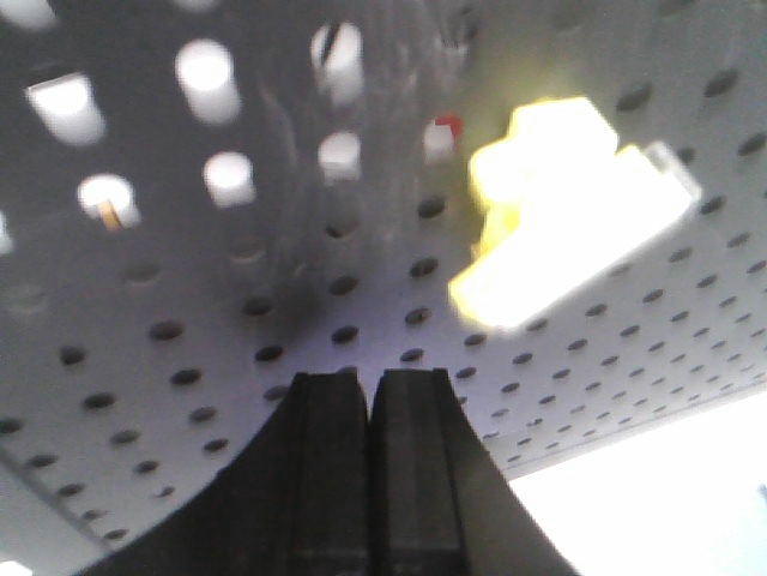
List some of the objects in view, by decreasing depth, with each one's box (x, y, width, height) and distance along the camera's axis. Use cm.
yellow object: [448, 97, 252, 231]; 9.3 cm
gray perforated metal panel: [0, 0, 767, 547]; 8.7 cm

